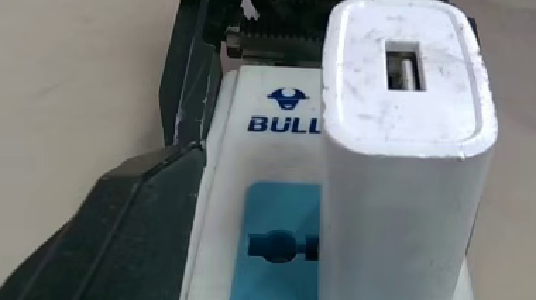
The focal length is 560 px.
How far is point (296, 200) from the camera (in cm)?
12.8
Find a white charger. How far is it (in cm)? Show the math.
Location: (406, 166)
Edges: (327, 170), (486, 173)
Apparent span = sqrt((486 - 327)^2 + (173 - 170)^2) = 159 px
True span ≈ 2.5 cm
Distance = focal length * true span / apparent span = 560 * 2.5 / 159 = 8.8 cm
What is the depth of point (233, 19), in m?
0.181
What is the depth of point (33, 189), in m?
0.160
